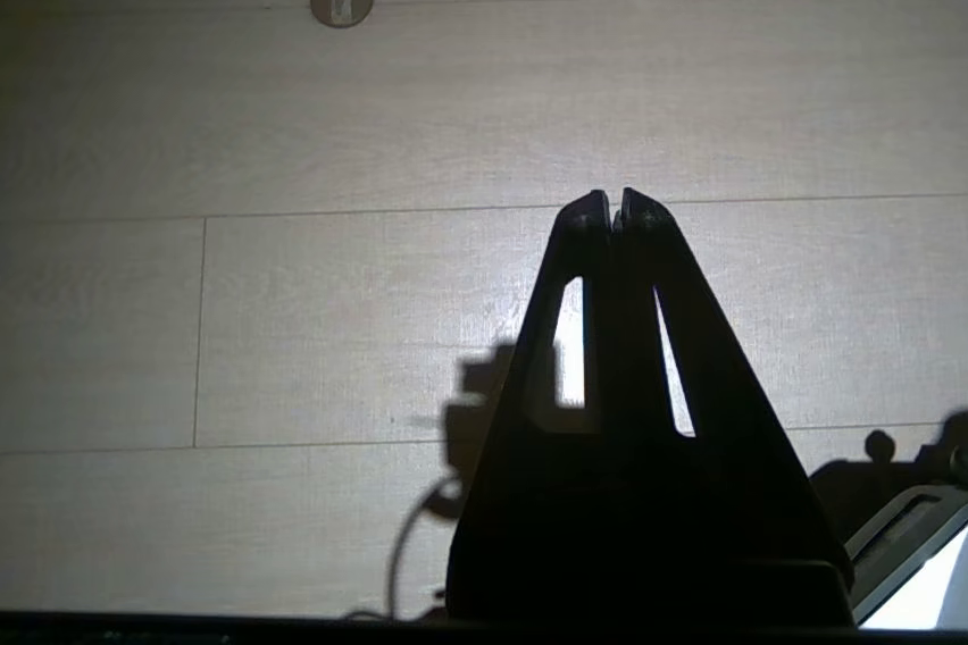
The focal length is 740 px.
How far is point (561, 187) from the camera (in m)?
0.66
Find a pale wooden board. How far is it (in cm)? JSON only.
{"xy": [13, 340], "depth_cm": 63.6}
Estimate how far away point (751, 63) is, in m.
0.67
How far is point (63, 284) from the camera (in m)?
0.64
